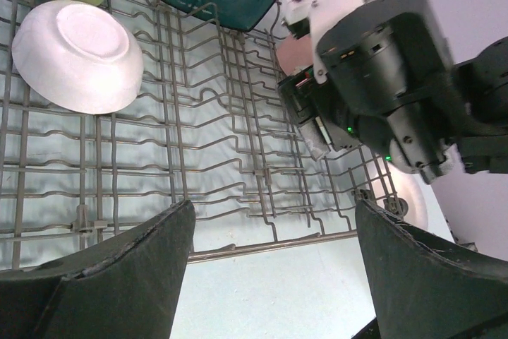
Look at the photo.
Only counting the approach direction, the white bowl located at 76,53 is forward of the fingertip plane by sixteen centimetres.
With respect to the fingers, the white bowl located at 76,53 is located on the left.
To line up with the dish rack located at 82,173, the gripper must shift left.
